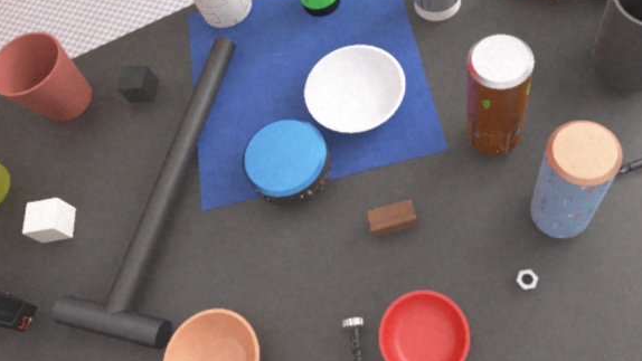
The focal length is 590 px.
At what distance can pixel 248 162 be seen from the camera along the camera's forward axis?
1.914ft

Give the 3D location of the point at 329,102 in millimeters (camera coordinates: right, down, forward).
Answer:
(10, -84, 625)

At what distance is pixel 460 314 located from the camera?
499 millimetres

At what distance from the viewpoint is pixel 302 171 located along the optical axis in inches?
22.30

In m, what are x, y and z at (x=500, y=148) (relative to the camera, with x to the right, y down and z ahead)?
(0.171, -0.031, 0.545)

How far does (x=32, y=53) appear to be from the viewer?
26.75 inches

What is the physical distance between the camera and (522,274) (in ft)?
1.67

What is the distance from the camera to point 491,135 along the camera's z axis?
524 millimetres

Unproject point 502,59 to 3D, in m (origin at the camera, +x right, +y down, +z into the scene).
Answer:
(0.145, -0.096, 0.454)

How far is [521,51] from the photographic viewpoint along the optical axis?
1.486 ft

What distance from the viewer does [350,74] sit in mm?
633

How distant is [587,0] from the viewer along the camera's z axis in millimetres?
610
